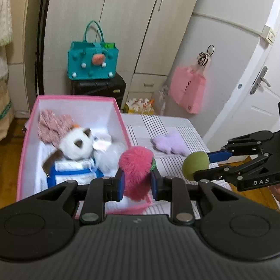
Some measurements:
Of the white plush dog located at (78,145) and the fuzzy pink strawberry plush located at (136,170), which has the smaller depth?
the fuzzy pink strawberry plush

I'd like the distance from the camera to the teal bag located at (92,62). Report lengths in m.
approx. 0.822 m

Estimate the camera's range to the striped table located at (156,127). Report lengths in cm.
approx. 55.6 cm

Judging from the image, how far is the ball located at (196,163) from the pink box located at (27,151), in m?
approx. 0.286 m

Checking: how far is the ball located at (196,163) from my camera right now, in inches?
approx. 8.5 in

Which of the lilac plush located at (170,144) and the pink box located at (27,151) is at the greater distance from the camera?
the lilac plush

